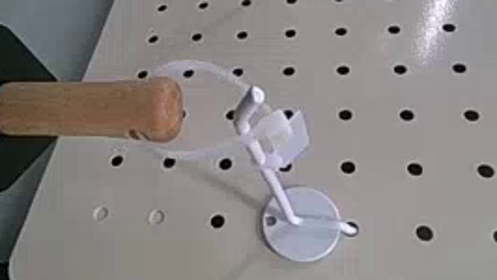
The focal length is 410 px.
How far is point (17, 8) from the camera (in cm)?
35.5
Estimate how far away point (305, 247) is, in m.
0.167
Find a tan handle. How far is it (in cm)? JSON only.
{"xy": [120, 109], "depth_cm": 10.5}
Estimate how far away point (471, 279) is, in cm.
15.3
